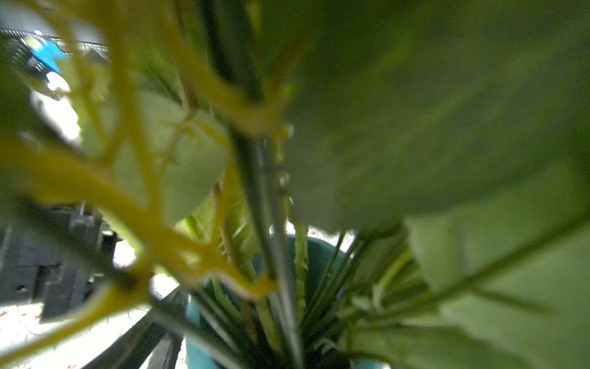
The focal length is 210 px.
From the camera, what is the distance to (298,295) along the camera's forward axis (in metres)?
0.087

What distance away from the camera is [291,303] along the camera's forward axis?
8.1 cm

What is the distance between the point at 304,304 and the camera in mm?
90
